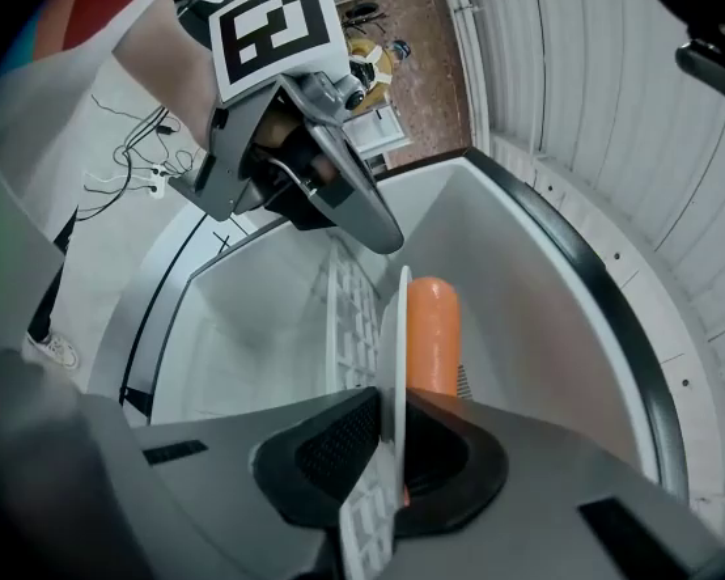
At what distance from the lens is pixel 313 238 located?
21.8 cm

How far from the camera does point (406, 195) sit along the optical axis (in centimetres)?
18.9

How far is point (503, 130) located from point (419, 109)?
44.84 inches

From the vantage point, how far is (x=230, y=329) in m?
0.33

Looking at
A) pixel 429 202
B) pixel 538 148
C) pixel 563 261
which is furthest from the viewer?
pixel 538 148

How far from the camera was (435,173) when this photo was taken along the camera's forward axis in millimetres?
170

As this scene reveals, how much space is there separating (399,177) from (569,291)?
169 millimetres

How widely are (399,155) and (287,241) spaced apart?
284.7 cm

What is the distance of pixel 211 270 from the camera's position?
25.2 cm

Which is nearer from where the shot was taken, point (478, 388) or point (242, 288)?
point (478, 388)

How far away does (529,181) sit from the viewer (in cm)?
170.5

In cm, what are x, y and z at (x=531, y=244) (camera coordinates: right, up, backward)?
(11.1, 3.1, -10.1)

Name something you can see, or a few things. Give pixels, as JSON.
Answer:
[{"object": "white wire shelf", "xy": [347, 338]}]

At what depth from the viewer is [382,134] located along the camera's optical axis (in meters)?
1.44

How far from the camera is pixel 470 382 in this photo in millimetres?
227

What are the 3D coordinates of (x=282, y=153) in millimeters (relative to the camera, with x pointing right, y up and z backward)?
(-56, 90, -114)

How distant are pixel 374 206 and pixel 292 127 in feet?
0.25

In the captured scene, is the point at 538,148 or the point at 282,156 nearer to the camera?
the point at 282,156
